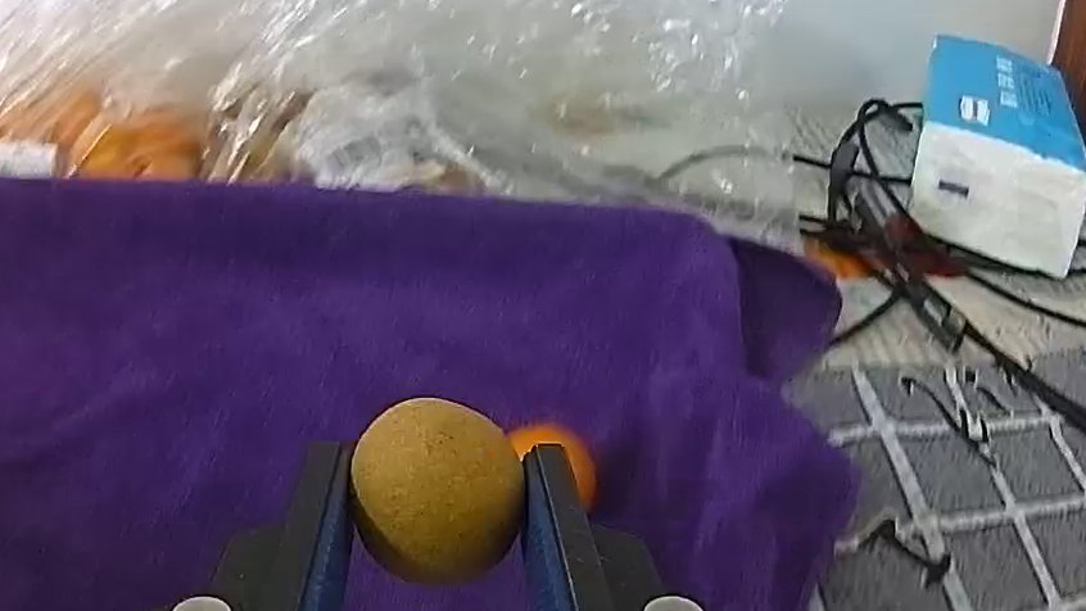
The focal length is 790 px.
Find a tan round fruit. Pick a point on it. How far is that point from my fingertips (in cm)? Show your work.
Where the fingertips would meet: at (442, 482), depth ≈ 12.9 cm
Tan round fruit: at (438, 489), depth ≈ 10.1 cm
Forward = object depth − fingertip depth = 10.1 − 12.9 = -2.8 cm
Right of the fingertips ≈ -0.1 cm
Down from the fingertips ≈ -0.7 cm
Distance = √(forward² + right² + down²) = √((-2.8)² + (-0.1)² + (-0.7)²) = 2.9 cm
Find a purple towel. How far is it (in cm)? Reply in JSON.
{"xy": [139, 356], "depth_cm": 27.5}
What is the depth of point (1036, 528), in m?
0.192
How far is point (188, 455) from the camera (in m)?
0.238
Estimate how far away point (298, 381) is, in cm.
26.3
